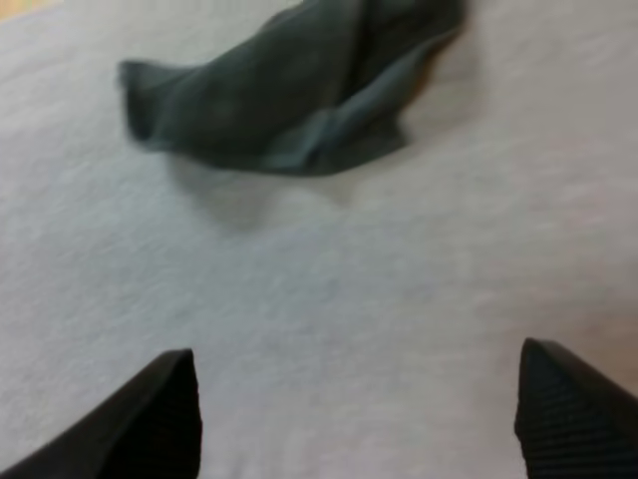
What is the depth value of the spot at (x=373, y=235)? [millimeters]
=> approx. 371 millimeters
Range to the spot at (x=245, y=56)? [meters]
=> approx. 0.379 meters
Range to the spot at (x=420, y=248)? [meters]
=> approx. 0.359 meters
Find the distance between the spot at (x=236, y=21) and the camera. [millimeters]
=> approx. 442 millimeters
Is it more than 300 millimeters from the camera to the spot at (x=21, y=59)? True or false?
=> true
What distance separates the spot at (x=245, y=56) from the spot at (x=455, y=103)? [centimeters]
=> approx. 13.3 centimeters
